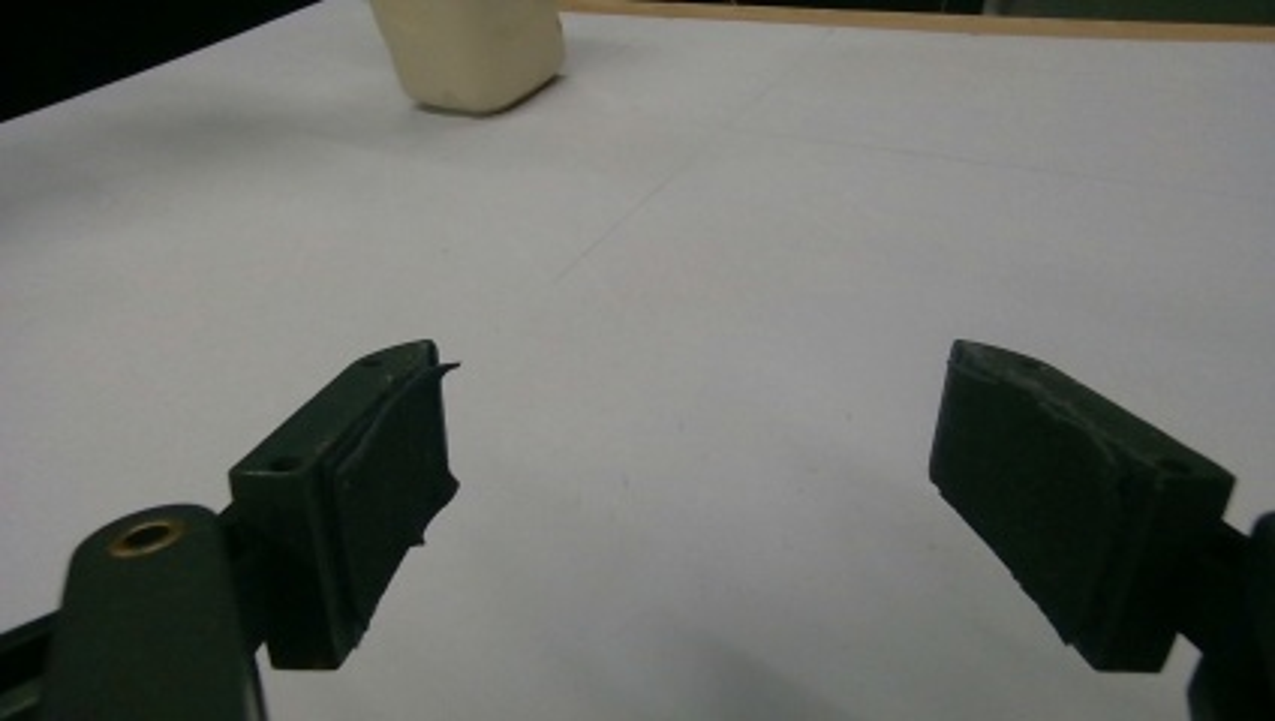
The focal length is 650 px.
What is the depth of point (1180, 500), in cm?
6.6
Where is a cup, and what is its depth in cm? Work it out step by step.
Position in the image: (470, 49)
Edges: (392, 57), (563, 57)
Size in pixels = 563 - 392 = 171 px
Real size ≈ 9.4 cm
Depth = focal length × real size / size in pixels = 650 × 9.4 / 171 = 35.7 cm
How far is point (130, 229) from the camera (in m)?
0.315
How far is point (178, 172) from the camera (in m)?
0.360
